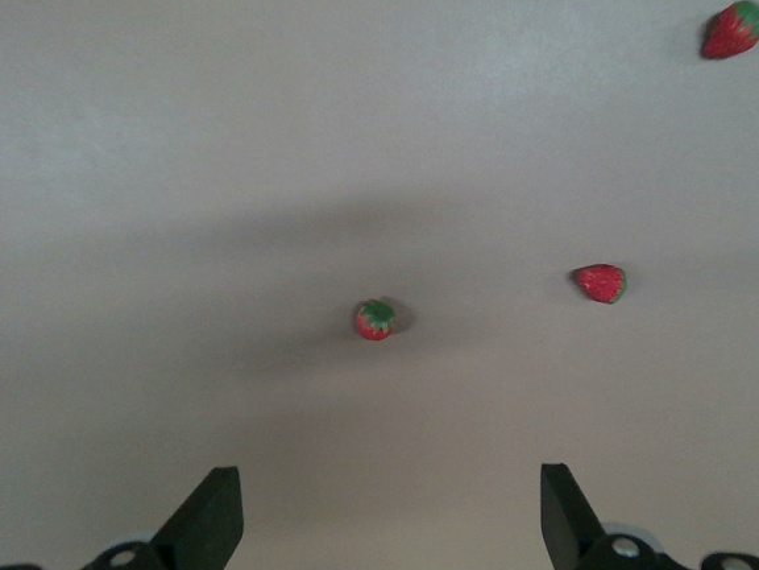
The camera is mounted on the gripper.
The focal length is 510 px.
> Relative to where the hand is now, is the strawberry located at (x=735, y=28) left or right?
right
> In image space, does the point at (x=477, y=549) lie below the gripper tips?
yes
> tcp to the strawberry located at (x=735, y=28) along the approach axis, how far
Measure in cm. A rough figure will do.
19
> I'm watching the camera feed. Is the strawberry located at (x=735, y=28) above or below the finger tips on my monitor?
above
